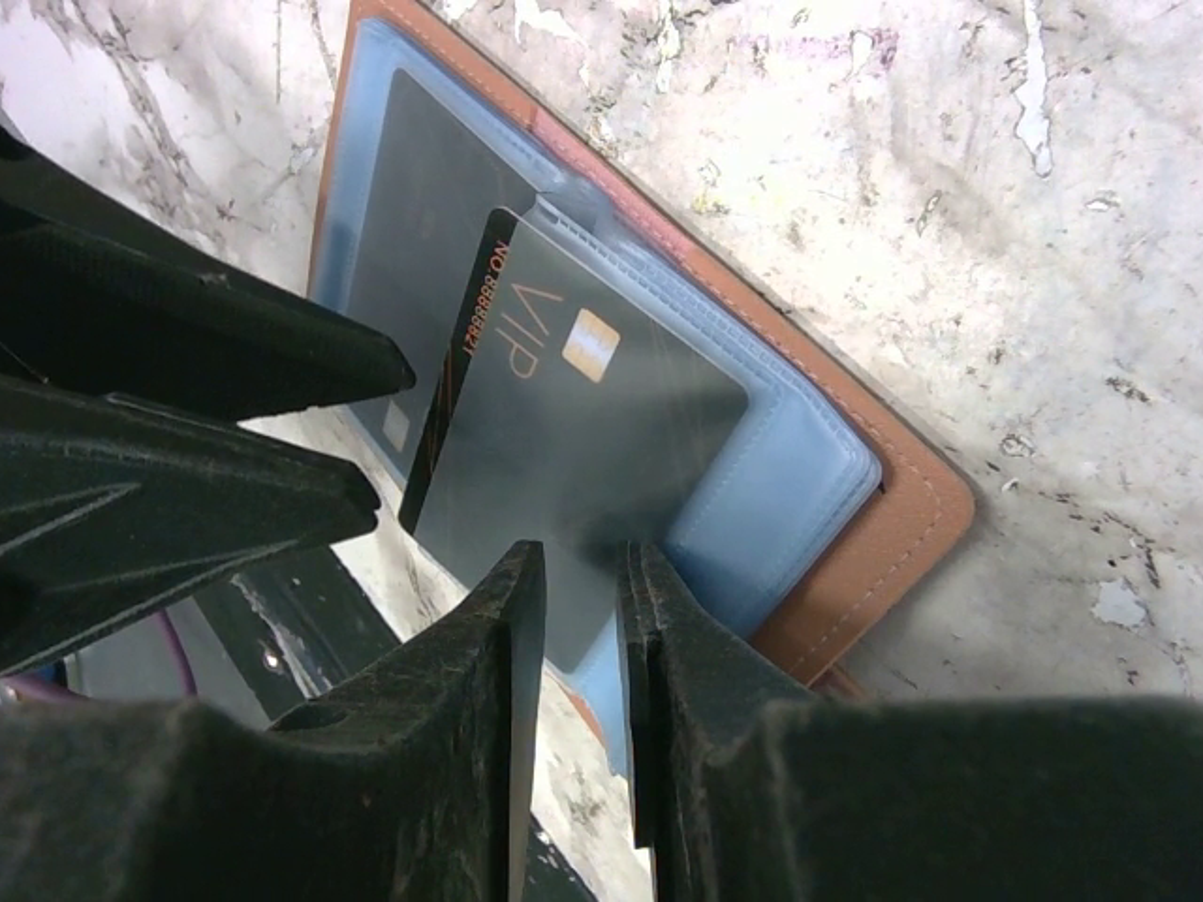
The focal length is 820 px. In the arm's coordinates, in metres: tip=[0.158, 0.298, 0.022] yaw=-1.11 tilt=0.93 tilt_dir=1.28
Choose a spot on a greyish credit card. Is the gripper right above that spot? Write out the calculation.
Greyish credit card: at (585, 414)
Where the gripper would land: (604, 548)
Error right in the image ≈ -0.003 m
Error up in the image ≈ 0.026 m
Image right, in the arm's axes = (cos(yaw), sin(yaw)) = (cos(-1.11), sin(-1.11)) = (0.445, -0.896)
Image up, in the arm's axes = (-sin(yaw), cos(yaw)) = (0.896, 0.445)
Move = error right * image right + error up * image up = -0.003 * (0.445, -0.896) + 0.026 * (0.896, 0.445) = (0.022, 0.014) m
Target = tip + move = (0.158, 0.298) + (0.022, 0.014) = (0.180, 0.312) m
Length of the move = sqrt(0.022^2 + 0.014^2) = 0.026 m
Lined up (within 0.02 m)? 0.026 >= 0.02, so no
